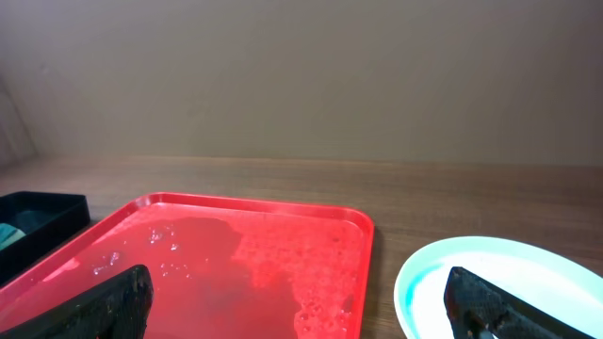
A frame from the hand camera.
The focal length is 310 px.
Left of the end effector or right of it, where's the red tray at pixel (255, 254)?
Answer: Left
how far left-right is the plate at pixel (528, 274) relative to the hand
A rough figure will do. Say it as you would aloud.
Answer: Twenty-four centimetres right
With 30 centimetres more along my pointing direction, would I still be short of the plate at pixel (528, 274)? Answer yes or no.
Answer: No
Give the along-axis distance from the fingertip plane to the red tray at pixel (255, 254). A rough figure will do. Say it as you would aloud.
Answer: Twenty-three centimetres
